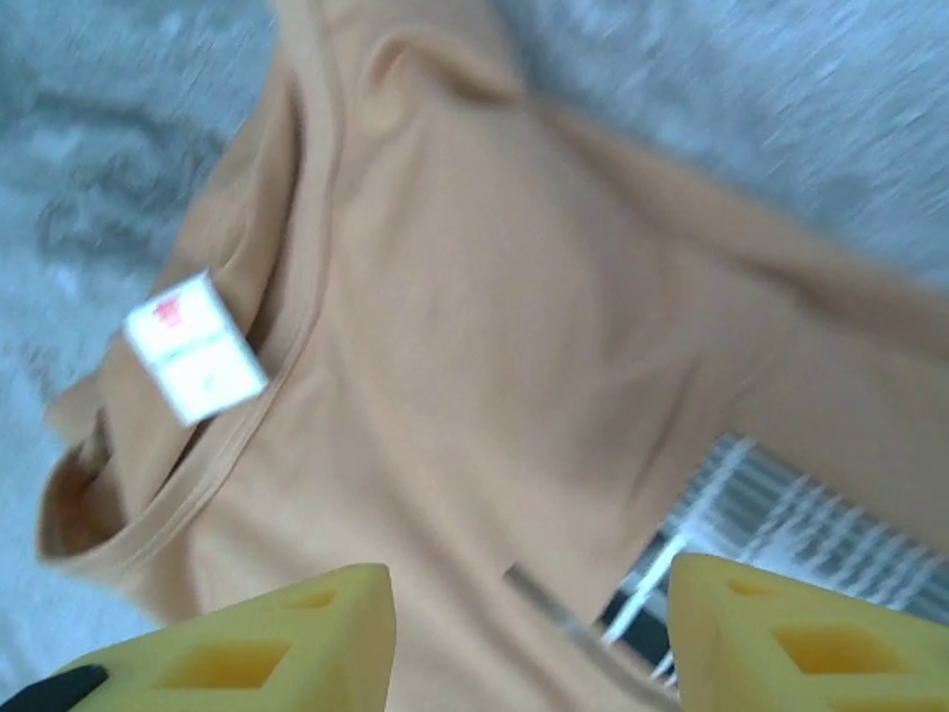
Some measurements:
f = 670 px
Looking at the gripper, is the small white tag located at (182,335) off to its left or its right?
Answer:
Left.
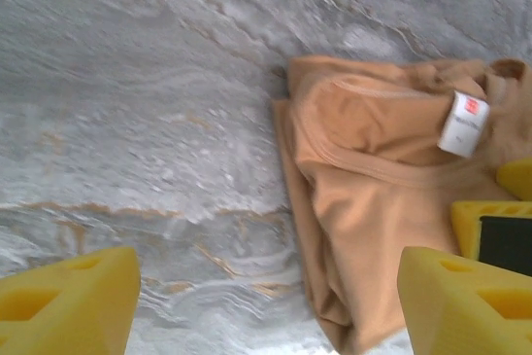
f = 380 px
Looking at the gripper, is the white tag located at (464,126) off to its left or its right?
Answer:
Right.
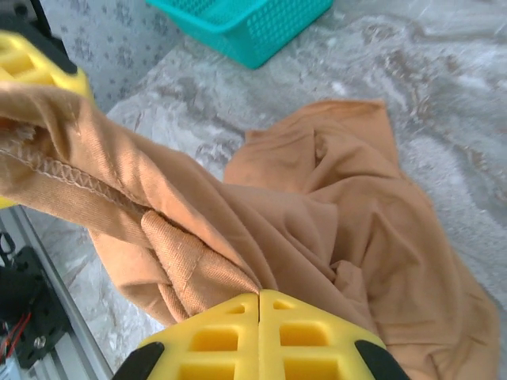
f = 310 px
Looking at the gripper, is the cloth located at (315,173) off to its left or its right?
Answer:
Right.
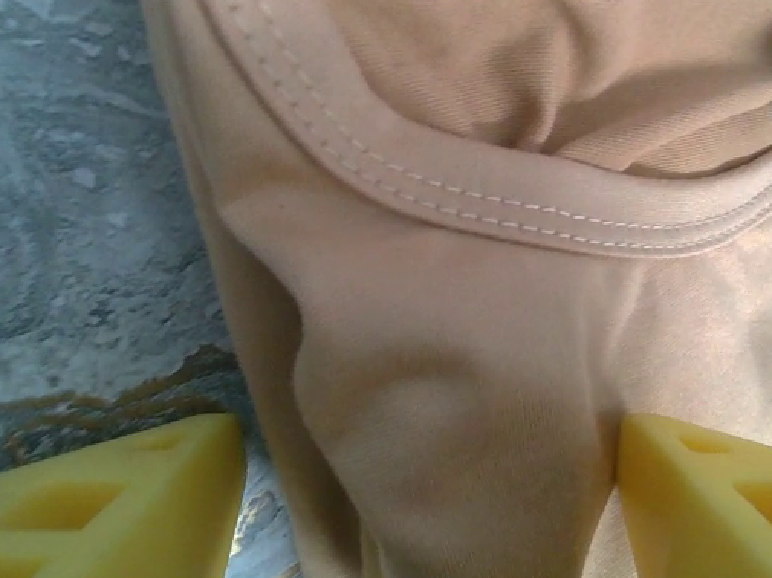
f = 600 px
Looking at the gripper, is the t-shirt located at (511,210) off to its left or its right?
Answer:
Right.
